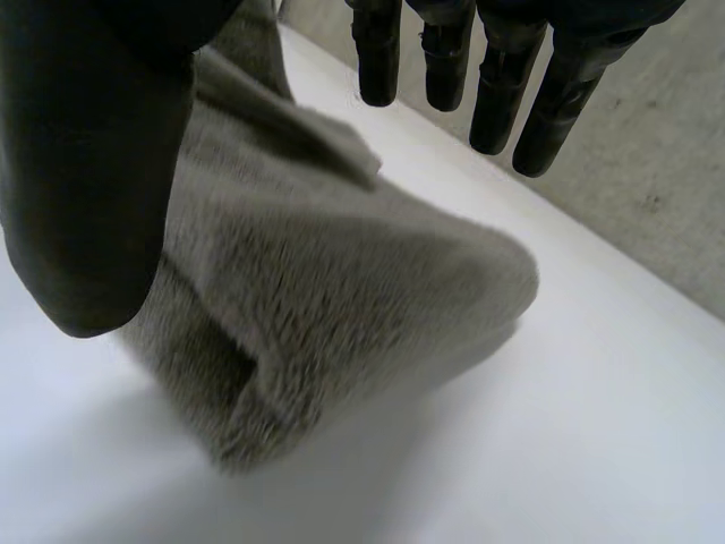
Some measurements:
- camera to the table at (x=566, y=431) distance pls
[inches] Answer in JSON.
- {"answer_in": 10.8}
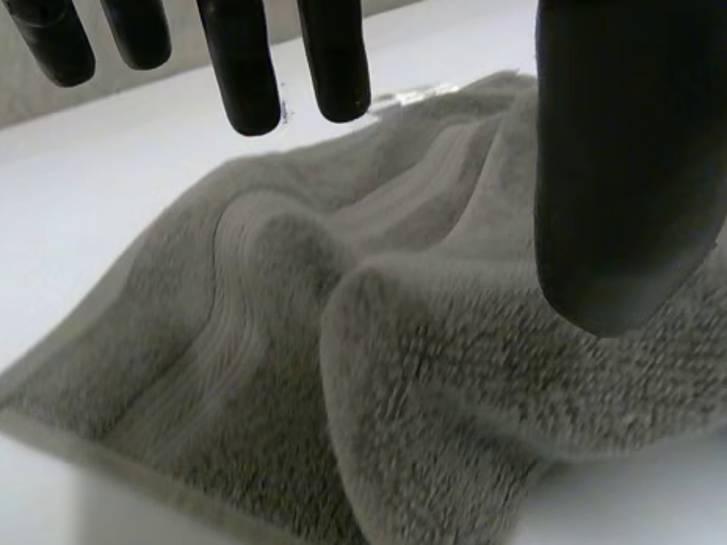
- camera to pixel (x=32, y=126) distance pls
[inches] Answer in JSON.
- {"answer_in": 23.7}
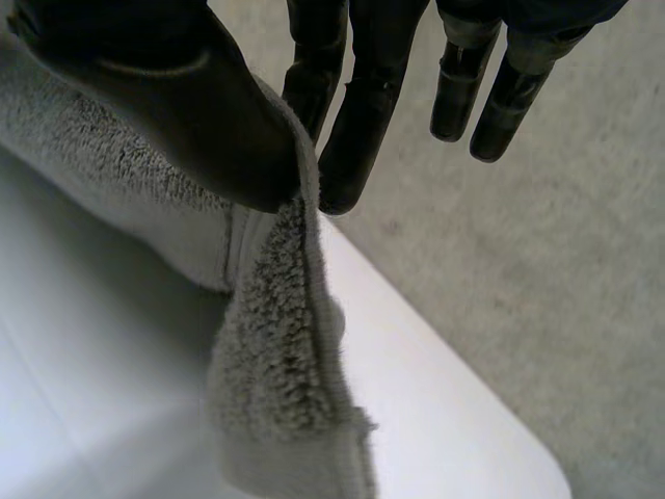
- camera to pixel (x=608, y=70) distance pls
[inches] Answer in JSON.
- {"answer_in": 21.2}
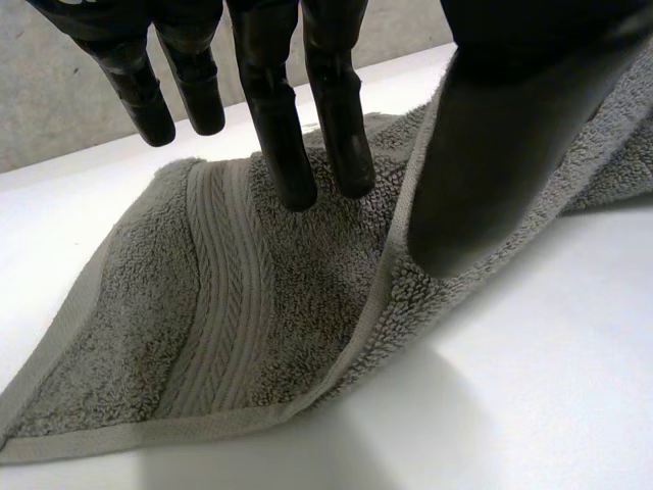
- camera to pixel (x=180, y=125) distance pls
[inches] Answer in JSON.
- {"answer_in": 23.3}
